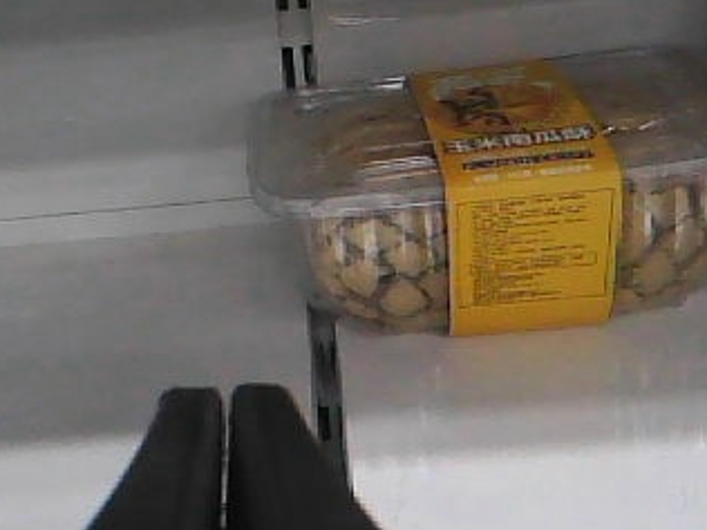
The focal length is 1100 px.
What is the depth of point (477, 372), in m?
0.502
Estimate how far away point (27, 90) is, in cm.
64.9
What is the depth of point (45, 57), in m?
0.638
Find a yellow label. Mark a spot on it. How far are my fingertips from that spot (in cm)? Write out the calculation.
Where the fingertips would meet: at (225, 472), depth ≈ 12.0 cm
Yellow label: at (522, 197), depth ≈ 47.4 cm
Forward = object depth − fingertip depth = 47.4 − 12.0 = 35.4 cm
Right of the fingertips ≈ 12.8 cm
Down from the fingertips ≈ -3.0 cm
Distance = √(forward² + right² + down²) = √(35.4² + 12.8² + (-3.0)²) = 37.8 cm
